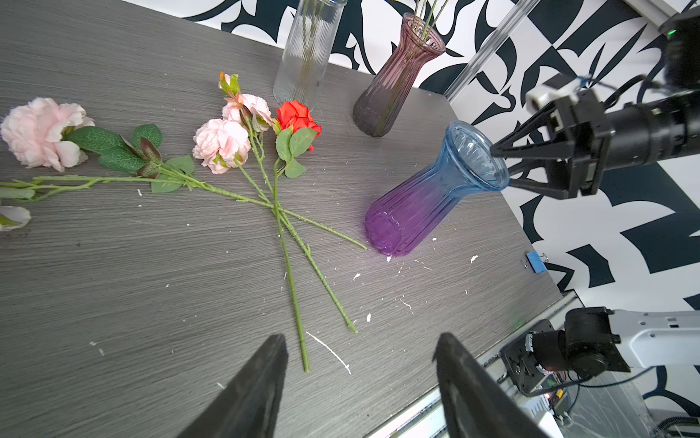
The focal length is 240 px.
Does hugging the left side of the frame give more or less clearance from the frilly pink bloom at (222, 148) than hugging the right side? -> less
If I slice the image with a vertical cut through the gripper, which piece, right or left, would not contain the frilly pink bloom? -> right
